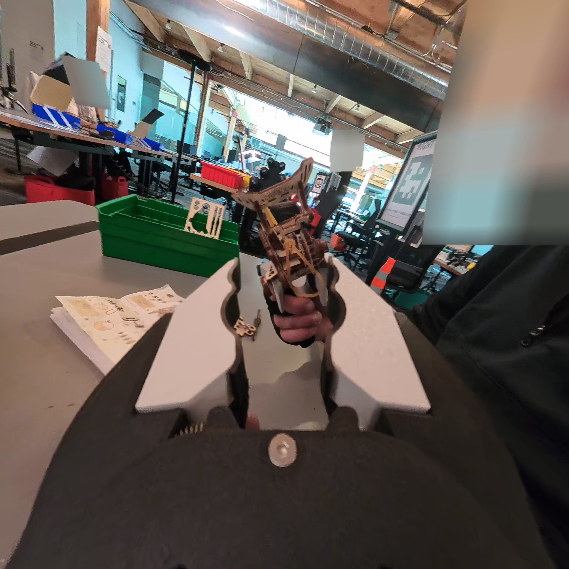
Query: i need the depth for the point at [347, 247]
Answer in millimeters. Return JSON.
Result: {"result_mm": 4645}
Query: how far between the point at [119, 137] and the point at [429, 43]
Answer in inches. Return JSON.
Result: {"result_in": 164.2}
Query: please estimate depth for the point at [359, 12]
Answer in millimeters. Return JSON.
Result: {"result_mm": 3145}
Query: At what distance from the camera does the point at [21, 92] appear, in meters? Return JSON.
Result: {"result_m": 4.683}
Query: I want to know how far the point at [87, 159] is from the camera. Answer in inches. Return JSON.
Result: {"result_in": 100.5}
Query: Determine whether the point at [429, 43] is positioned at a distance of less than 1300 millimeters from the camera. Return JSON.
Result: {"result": false}
